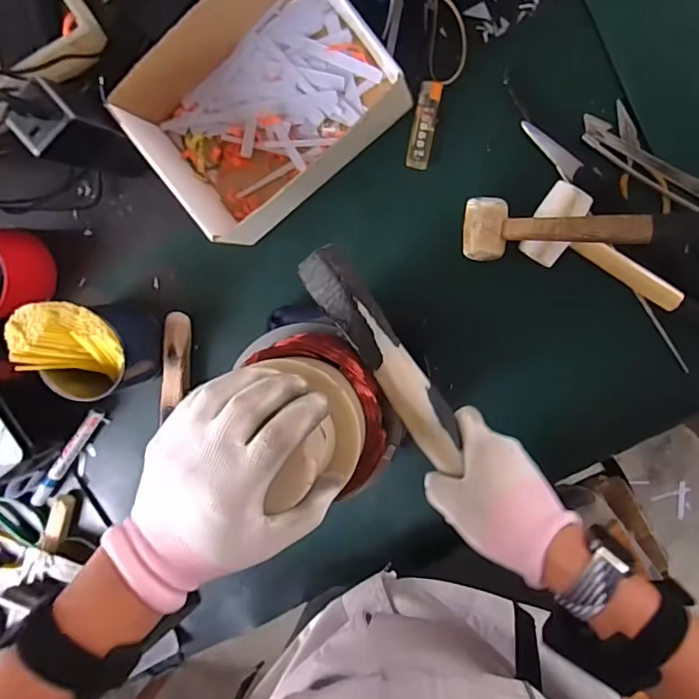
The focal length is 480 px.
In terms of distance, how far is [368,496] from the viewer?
61.5 centimetres

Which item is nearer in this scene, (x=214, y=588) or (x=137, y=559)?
(x=137, y=559)

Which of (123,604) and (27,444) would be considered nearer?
(123,604)

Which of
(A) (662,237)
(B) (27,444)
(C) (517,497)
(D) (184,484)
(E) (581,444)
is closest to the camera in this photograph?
(D) (184,484)

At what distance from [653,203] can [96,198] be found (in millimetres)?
616

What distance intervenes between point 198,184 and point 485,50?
0.333m

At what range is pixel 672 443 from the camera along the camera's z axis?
3.785ft

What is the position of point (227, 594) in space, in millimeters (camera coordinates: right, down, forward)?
(-143, 306, 658)

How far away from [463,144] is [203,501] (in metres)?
0.410

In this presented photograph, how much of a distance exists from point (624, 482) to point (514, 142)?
64.5 centimetres

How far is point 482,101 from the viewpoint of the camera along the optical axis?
1.557ft

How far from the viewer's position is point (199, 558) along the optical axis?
31.5 cm

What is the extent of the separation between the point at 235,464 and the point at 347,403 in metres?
0.090

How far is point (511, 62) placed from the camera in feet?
1.507

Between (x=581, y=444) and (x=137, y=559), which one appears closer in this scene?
(x=137, y=559)

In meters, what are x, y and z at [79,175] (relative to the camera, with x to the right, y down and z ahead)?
(-0.294, -0.199, 0.605)

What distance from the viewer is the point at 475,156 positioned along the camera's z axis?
48.9 cm

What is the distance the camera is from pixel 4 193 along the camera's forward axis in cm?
68.1

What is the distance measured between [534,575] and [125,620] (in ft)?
0.845

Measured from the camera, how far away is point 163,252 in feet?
1.978

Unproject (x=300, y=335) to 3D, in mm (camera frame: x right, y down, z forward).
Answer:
(-35, -13, 416)

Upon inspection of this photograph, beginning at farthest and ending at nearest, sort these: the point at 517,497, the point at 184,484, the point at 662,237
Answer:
the point at 662,237 > the point at 517,497 > the point at 184,484

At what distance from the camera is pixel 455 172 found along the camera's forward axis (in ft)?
1.626
